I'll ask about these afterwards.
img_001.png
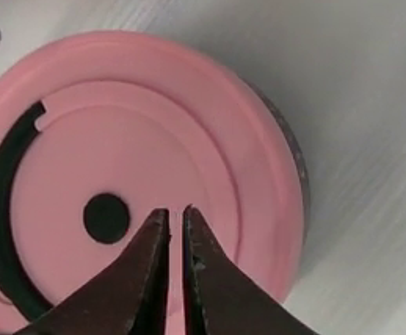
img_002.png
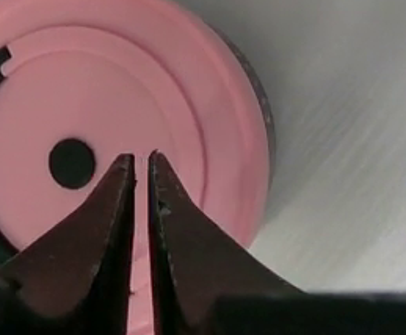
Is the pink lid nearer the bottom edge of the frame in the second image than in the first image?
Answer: no
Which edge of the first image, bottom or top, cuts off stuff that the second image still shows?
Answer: bottom
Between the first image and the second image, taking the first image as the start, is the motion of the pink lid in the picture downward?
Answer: no
